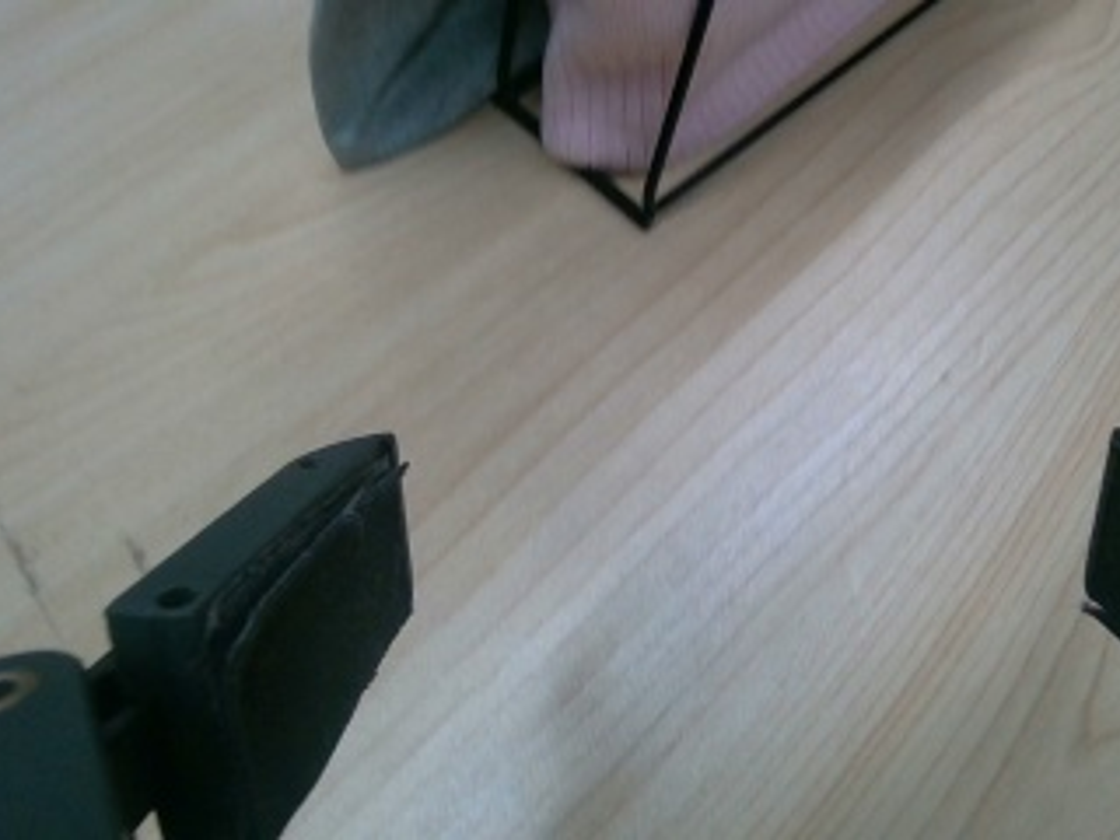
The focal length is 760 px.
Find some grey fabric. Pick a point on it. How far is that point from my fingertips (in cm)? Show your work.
Where the fingertips would meet: pixel (735, 463), depth ≈ 11.2 cm
Grey fabric: pixel (404, 54), depth ≈ 20.1 cm
Forward = object depth - fingertip depth = 20.1 - 11.2 = 8.9 cm
Right of the fingertips ≈ -8.0 cm
Down from the fingertips ≈ -10.4 cm
Distance = √(forward² + right² + down²) = √(8.9² + (-8.0)² + (-10.4)²) = 15.9 cm
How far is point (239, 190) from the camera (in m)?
0.214
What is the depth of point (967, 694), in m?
0.146
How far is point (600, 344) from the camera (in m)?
0.185
